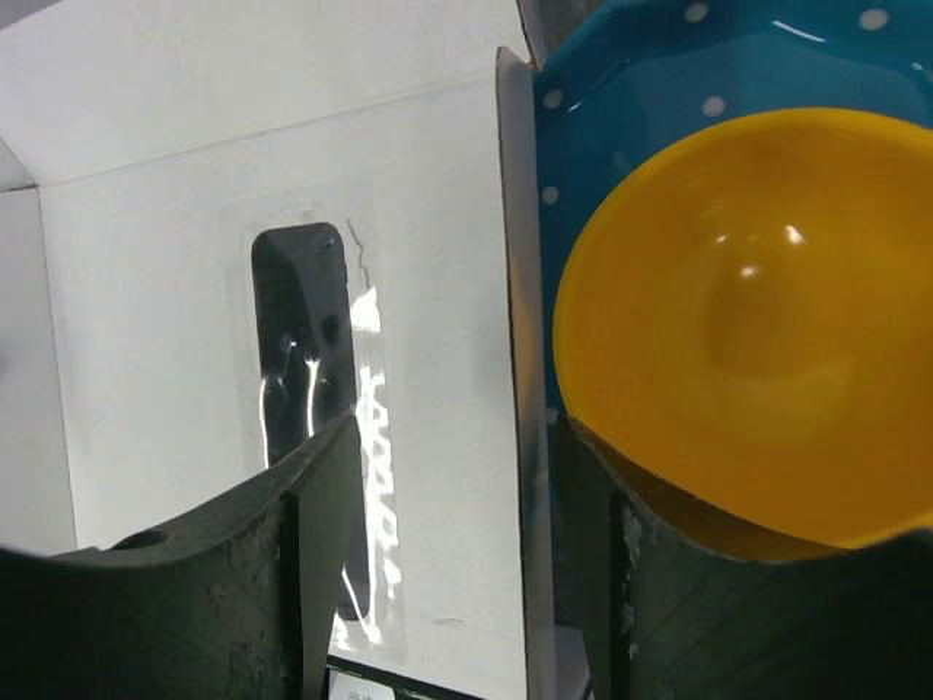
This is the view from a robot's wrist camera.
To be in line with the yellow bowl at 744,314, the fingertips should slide 9 cm to the right.
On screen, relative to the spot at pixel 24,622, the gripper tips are higher.
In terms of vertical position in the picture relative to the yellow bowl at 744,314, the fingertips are further down.
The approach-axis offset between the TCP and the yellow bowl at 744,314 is 4 cm.
